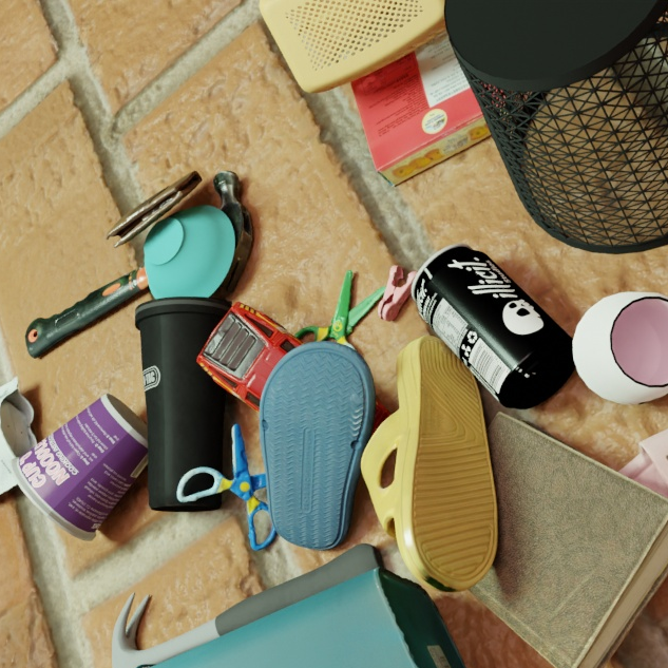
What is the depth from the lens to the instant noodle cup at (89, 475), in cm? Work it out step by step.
Edge pixels: (129, 408), (43, 512)
Actual size parallel to the image plane ≈ 14.5 cm
Apparent size = √((129 − 43)² + (512 − 408)²) = 135 px
Focal length ≈ 970 px
Distance = focal length × actual size / apparent size = 970 × 14.5 / 135 = 104.2 cm
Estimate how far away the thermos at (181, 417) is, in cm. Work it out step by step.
Edge pixels: (181, 297), (181, 511)
Actual size parallel to the image plane ≈ 21.9 cm
Apparent size = 511 − 297 = 214 px
Distance = focal length × actual size / apparent size = 970 × 21.9 / 214 = 99.3 cm
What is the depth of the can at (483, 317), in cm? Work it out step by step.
Edge pixels: (426, 261), (557, 392)
Actual size parallel to the image plane ≈ 16.2 cm
Apparent size = √((557 − 426)² + (392 − 261)²) = 185 px
Distance = focal length × actual size / apparent size = 970 × 16.2 / 185 = 84.9 cm
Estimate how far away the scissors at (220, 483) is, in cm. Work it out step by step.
Edge pixels: (191, 469), (268, 546)
Actual size parallel to the image plane ≈ 10.6 cm
Apparent size = √((268 − 191)² + (546 − 469)²) = 109 px
Distance = focal length × actual size / apparent size = 970 × 10.6 / 109 = 94.3 cm
